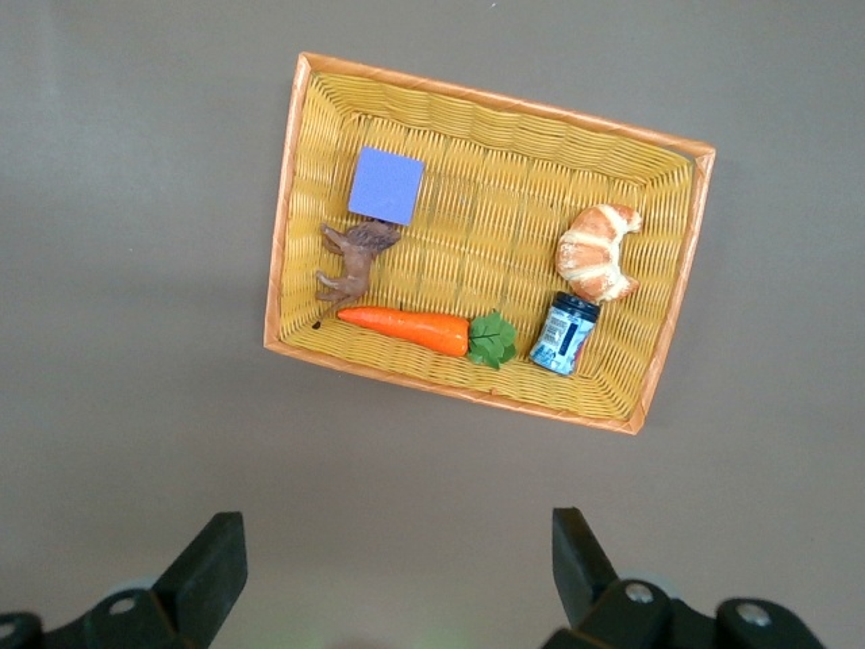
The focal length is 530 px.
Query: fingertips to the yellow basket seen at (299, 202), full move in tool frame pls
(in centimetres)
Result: 11.7 to the left, then 14.0 up, then 36.2 forward
